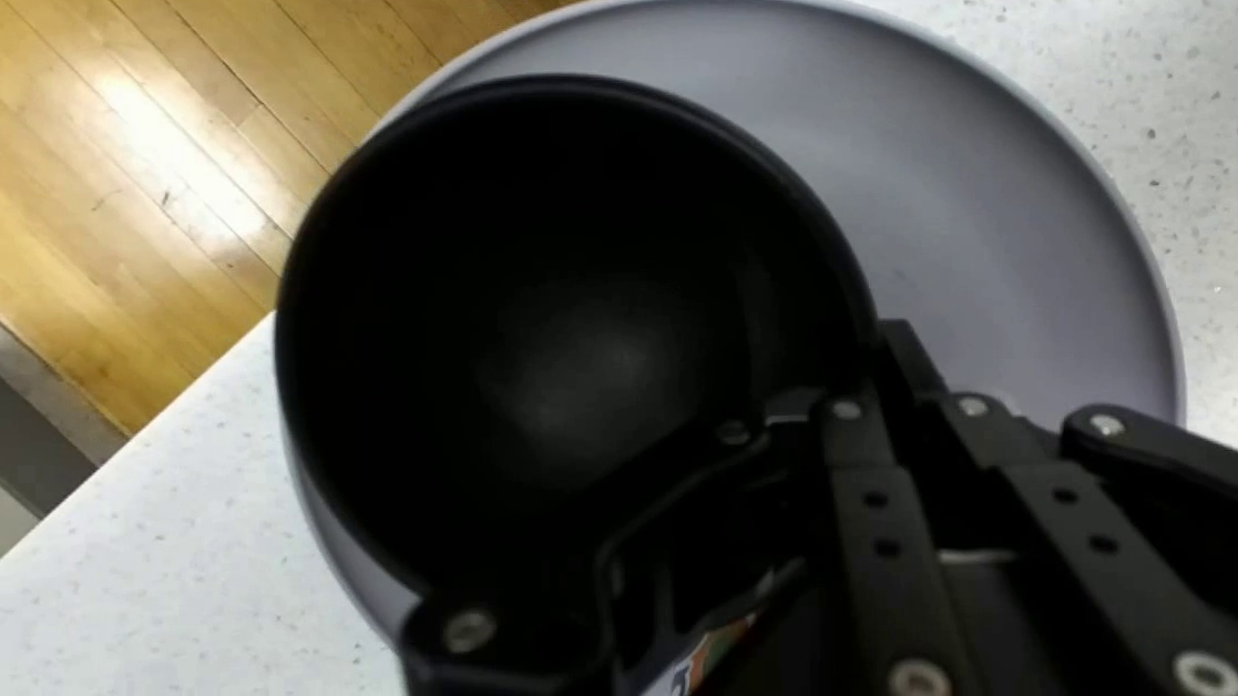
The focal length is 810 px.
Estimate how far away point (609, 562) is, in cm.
9.5
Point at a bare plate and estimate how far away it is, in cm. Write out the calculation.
Pixel: (972, 201)
Opposite edges: (534, 21), (1172, 319)
Size in the image = √((1172 − 534)² + (319 − 21)²) = 704 px
Physical size ≈ 18.7 cm
Depth = focal length × physical size / size in the image = 810 × 18.7 / 704 = 21.5 cm
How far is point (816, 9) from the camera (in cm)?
20.4
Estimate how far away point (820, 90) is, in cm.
21.5
